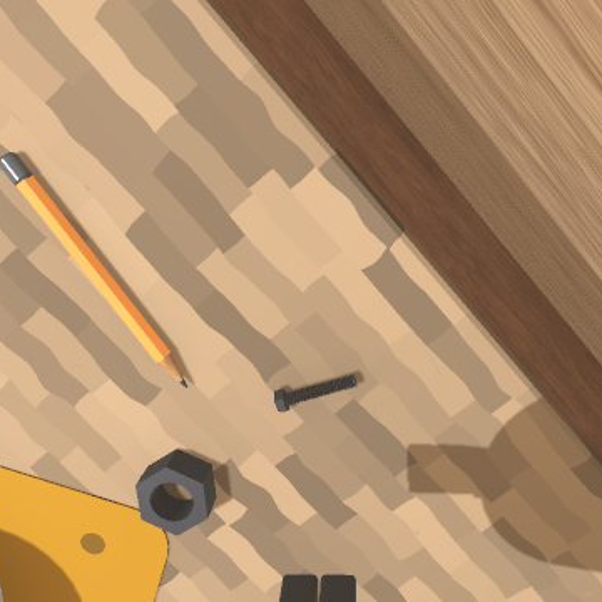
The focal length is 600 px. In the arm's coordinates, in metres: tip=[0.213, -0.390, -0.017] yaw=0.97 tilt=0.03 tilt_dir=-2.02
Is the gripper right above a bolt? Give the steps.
Bolt: at (311, 392)
Where the gripper would land: (335, 450)
Gap right in the image ≈ -0.009 m
Gap up in the image ≈ 0.027 m
Image right, in the arm's axes = (cos(yaw), sin(yaw)) = (cos(0.97), sin(0.97)) = (0.565, 0.825)
Image up, in the arm's axes = (-sin(yaw), cos(yaw)) = (-0.825, 0.565)
Move = gap right · image right + gap up · image up = -0.009 · (0.565, 0.825) + 0.027 · (-0.825, 0.565) = (-0.027, 0.008) m
New position = tip + move = (0.213, -0.390) + (-0.027, 0.008) = (0.186, -0.382) m
Length of the move = √((-0.027)² + 0.008²) = 0.028 m
Lined up (within 0.02 m)? 0.028 ≥ 0.02, so no
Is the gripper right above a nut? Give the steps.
Nut: at (169, 505)
Where the gripper would land: (335, 450)
Gap right in the image ≈ -0.065 m
Gap up in the image ≈ -0.022 m
Image right, in the arm's axes = (cos(yaw), sin(yaw)) = (cos(0.97), sin(0.97)) = (0.565, 0.825)
Image up, in the arm's axes = (-sin(yaw), cos(yaw)) = (-0.825, 0.565)
Move = gap right · image right + gap up · image up = -0.065 · (0.565, 0.825) + (-0.022) · (-0.825, 0.565) = (-0.019, -0.066) m
New position = tip + move = (0.213, -0.390) + (-0.019, -0.066) = (0.194, -0.456) m
Length of the move = √((-0.019)² + (-0.066)²) = 0.069 m
Lined up (within 0.02 m)? 0.069 ≥ 0.02, so no
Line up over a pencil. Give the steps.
Pencil: at (87, 261)
Where the gripper would land: (335, 450)
Gap right in the image ≈ -0.084 m
Gap up in the image ≈ 0.075 m
Image right, in the arm's axes = (cos(yaw), sin(yaw)) = (cos(0.97), sin(0.97)) = (0.565, 0.825)
Image up, in the arm's axes = (-sin(yaw), cos(yaw)) = (-0.825, 0.565)
Move = gap right · image right + gap up · image up = -0.084 · (0.565, 0.825) + 0.075 · (-0.825, 0.565) = (-0.109, -0.027) m
New position = tip + move = (0.213, -0.390) + (-0.109, -0.027) = (0.104, -0.417) m
Length of the move = √((-0.109)² + (-0.027)²) = 0.112 m
Lined up before the move (within 0.02 m)? 0.112 ≥ 0.02, so no
